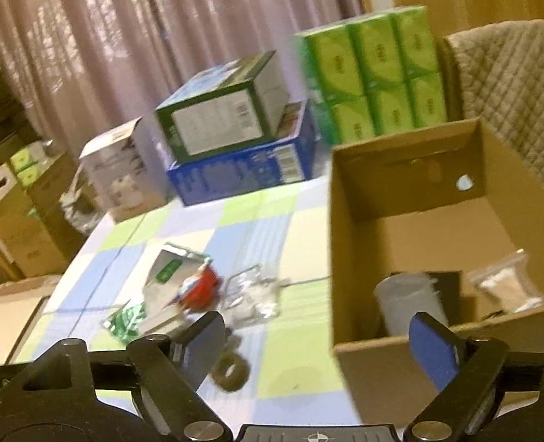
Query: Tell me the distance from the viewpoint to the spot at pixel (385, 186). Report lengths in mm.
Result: 536 millimeters
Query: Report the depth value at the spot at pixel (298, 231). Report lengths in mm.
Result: 617 millimeters
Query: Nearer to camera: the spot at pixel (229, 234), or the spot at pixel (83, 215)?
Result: The spot at pixel (229, 234)
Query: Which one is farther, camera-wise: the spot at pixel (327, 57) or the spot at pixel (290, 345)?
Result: The spot at pixel (327, 57)
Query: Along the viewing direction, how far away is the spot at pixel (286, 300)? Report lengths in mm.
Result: 498 millimeters
